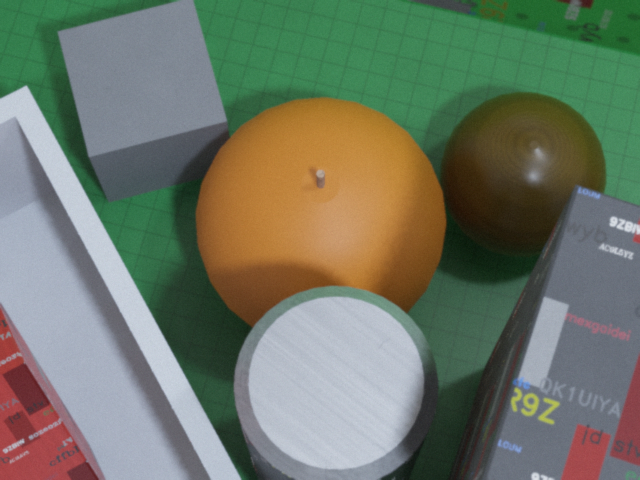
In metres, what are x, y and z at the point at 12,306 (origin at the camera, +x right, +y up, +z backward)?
(-0.109, -0.023, -0.516)

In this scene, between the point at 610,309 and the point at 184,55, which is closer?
the point at 610,309

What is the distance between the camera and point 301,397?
37.4 centimetres

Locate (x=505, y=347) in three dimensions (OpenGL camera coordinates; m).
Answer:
(0.051, -0.030, -0.403)

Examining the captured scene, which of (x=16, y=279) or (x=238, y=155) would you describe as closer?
(x=238, y=155)

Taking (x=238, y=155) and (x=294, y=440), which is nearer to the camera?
(x=294, y=440)

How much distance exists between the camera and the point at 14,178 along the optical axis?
501 millimetres

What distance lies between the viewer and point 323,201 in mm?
450

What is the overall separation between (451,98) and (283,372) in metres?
0.20

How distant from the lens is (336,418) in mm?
372

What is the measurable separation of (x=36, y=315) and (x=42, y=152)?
0.08 m

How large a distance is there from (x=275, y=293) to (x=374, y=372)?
0.287 ft

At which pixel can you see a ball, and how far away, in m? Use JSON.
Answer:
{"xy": [518, 170], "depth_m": 0.475}

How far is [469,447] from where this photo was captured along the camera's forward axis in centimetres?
41.8

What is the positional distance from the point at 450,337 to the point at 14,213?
0.16m

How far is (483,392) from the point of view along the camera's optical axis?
44.8 centimetres

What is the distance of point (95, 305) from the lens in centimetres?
51.6

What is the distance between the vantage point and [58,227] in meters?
0.53
